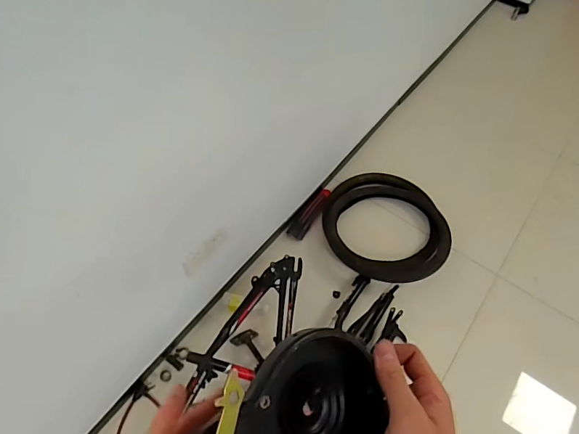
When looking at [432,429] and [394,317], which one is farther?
[394,317]

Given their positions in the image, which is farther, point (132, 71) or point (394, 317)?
point (394, 317)

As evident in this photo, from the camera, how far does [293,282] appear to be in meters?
1.292

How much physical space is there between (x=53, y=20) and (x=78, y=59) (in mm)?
107

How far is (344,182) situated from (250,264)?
558 mm

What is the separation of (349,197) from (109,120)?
0.952m

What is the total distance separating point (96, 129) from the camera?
1.227 metres

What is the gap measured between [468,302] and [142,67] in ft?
4.546

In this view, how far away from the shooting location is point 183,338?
144.4cm

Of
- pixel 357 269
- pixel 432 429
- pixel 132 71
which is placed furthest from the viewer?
pixel 357 269

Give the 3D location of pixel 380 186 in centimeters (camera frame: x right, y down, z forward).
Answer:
(39.8, -13.0, 178.5)

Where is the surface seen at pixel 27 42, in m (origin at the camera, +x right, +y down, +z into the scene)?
(-0.649, -0.435, 1.066)

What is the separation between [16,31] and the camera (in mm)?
1032

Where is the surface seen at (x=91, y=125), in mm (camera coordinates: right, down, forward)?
(-565, -260, 1216)

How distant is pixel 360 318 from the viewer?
1.387m

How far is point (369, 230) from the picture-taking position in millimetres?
1624

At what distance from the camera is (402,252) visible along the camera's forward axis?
1585 millimetres

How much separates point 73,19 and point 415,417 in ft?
4.067

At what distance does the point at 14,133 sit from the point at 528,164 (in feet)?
6.954

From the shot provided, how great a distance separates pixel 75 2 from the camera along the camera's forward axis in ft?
3.575

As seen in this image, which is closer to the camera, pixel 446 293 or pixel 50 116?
pixel 50 116

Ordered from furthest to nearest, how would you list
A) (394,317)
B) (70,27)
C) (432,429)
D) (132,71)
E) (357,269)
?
(357,269) → (394,317) → (132,71) → (70,27) → (432,429)

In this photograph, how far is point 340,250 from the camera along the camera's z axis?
5.208ft
